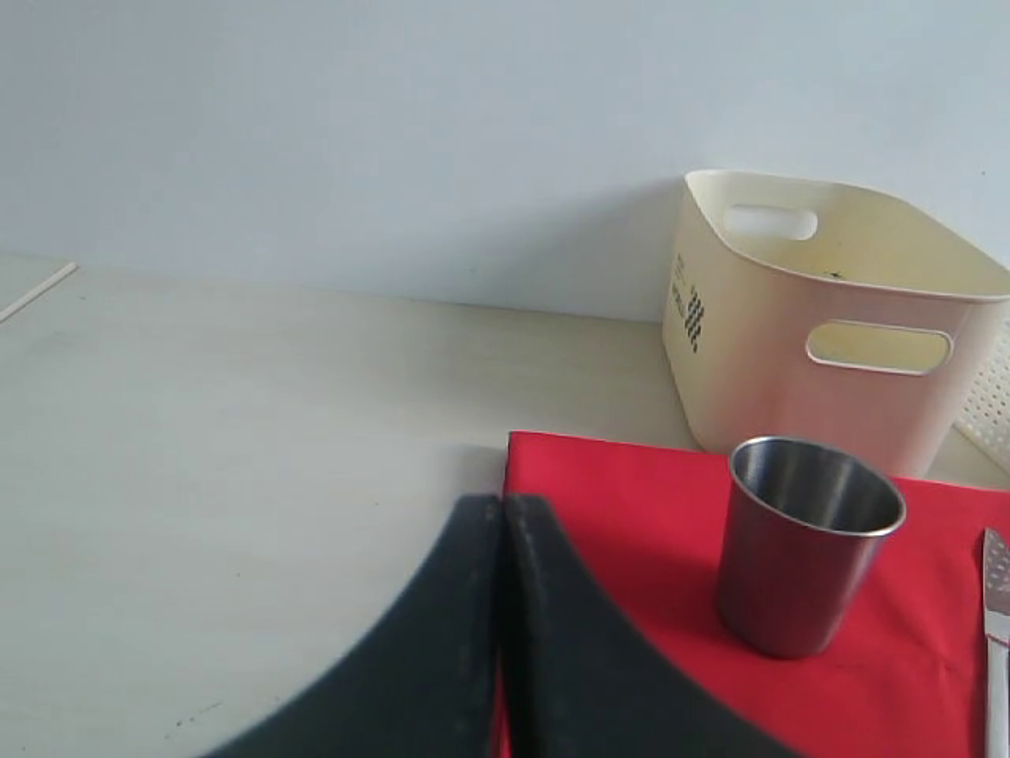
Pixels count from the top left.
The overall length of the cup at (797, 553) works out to 3.9 inches.
